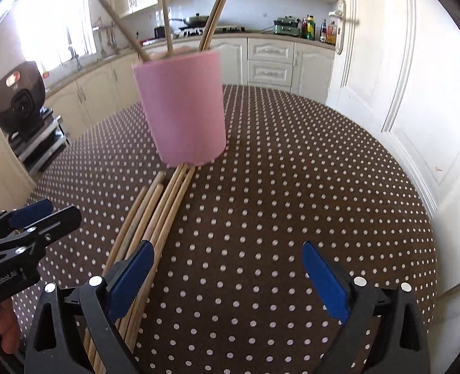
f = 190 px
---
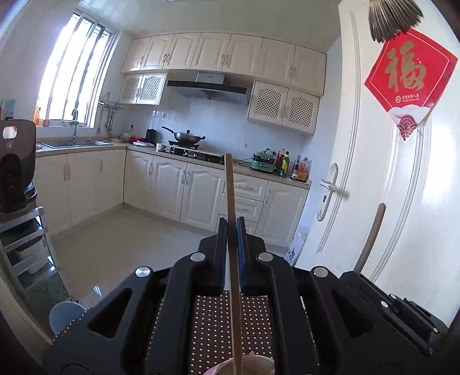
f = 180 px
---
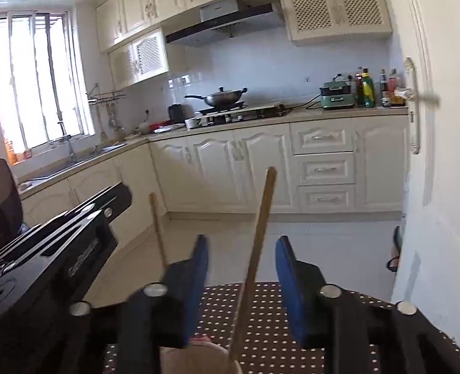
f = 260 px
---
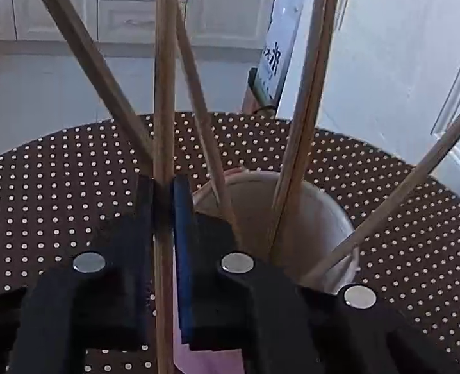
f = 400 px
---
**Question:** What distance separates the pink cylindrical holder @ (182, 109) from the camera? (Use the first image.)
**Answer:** Approximately 5.5 inches.

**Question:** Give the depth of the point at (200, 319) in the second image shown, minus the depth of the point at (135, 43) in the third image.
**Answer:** -70.3 inches.

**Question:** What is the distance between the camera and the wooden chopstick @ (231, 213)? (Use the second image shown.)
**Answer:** Approximately 4.7 inches.

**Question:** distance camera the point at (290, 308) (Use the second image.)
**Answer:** Approximately 1.8 inches.

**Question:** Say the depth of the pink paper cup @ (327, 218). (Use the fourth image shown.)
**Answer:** Approximately 7.2 inches.

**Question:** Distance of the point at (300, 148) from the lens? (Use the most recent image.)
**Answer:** Approximately 7.0 inches.

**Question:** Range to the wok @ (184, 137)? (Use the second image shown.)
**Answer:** Approximately 73.3 inches.

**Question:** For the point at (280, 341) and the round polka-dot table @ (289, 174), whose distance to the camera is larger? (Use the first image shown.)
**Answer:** The round polka-dot table @ (289, 174).

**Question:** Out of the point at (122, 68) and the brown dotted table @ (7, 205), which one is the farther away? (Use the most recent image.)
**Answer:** The point at (122, 68).

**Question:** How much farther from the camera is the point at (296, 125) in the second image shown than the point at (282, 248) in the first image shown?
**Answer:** 63.3 inches.

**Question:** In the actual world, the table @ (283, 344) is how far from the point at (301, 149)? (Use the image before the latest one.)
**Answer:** Approximately 57.4 inches.

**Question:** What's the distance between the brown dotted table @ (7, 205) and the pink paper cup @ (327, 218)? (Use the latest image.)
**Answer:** Approximately 9.0 inches.

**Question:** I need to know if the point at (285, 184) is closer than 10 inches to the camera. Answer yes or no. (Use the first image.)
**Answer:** Yes.

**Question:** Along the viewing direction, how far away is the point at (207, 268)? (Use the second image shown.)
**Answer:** Approximately 2.9 inches.

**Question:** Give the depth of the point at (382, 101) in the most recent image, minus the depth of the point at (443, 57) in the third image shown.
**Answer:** 11.5 inches.

